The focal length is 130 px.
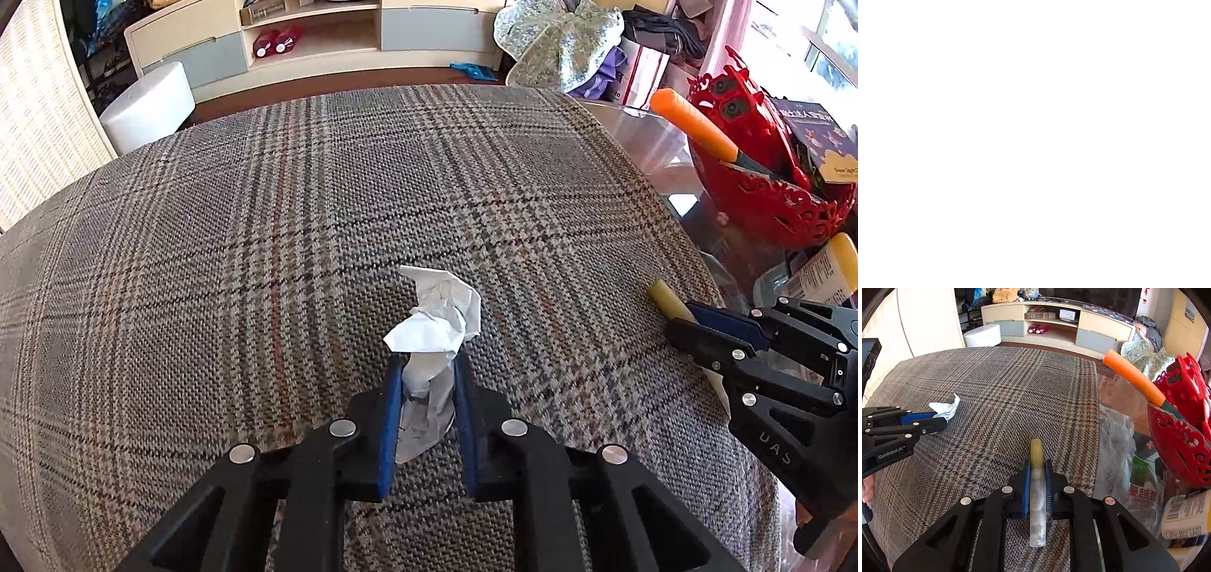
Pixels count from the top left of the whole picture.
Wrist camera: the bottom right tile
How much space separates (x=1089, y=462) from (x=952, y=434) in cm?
16.3

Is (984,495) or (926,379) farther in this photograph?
(926,379)

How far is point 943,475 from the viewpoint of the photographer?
0.117m

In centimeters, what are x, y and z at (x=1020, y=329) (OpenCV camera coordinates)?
(-15.7, -100.0, 103.4)

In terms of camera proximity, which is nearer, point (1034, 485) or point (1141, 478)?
point (1034, 485)

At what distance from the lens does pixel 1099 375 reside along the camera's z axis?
0.865 meters

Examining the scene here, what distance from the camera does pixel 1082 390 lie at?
0.188m

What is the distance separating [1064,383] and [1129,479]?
0.743ft

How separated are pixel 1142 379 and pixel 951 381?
0.977ft

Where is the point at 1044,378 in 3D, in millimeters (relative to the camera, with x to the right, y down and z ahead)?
(13, -85, 202)

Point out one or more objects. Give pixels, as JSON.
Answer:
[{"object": "slim clear plastic tube", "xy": [1038, 497]}, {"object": "red openwork basket", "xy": [1178, 441]}]

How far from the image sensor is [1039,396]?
17.8cm

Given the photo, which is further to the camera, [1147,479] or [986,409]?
[1147,479]

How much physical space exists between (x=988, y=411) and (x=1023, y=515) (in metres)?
0.134

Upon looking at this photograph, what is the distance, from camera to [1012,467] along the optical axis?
127mm

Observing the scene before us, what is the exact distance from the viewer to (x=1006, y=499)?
7.1 cm

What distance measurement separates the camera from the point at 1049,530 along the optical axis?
0.309 feet

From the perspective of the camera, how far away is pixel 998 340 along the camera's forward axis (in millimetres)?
1060
